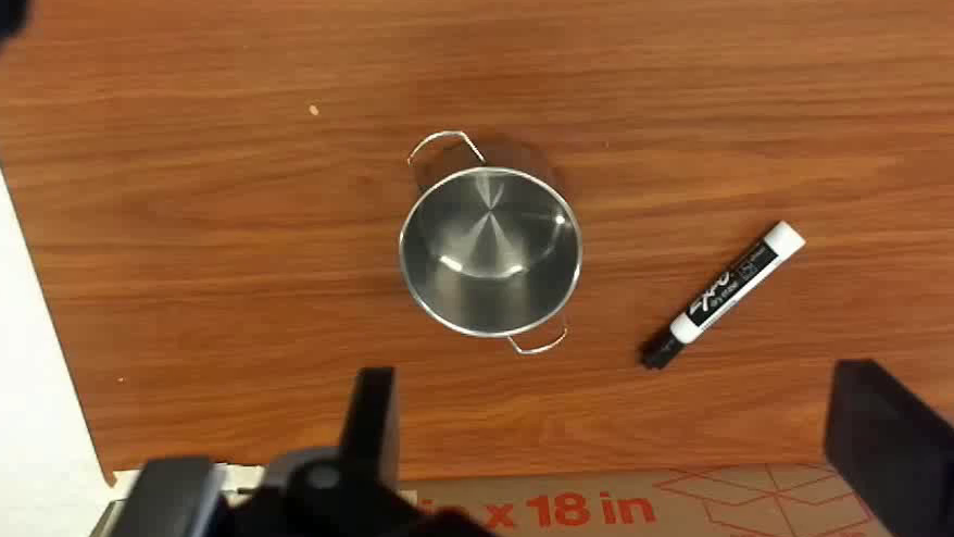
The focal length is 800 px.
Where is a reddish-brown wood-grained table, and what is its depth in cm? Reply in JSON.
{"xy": [196, 232], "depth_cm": 48.2}
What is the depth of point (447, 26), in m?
0.427
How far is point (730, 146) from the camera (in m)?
0.455
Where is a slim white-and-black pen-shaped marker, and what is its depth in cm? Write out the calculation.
Location: (725, 295)
Endpoints: (641, 364), (795, 229)
Size in pixels = √((795 - 641)² + (364 - 229)²) = 205 px
True size ≈ 12.5 cm
Depth = focal length × true size / size in pixels = 800 × 12.5 / 205 = 48.8 cm
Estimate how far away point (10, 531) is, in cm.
89.2
